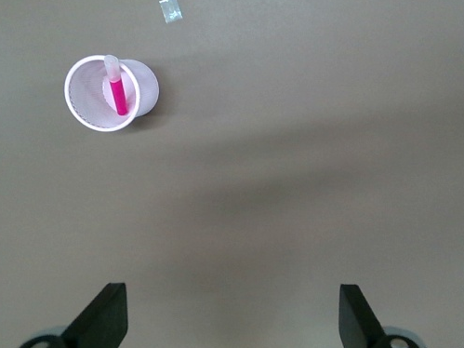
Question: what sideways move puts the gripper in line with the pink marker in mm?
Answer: left by 155

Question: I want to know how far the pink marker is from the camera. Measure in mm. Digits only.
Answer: 403

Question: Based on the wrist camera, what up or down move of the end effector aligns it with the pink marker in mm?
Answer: up by 145

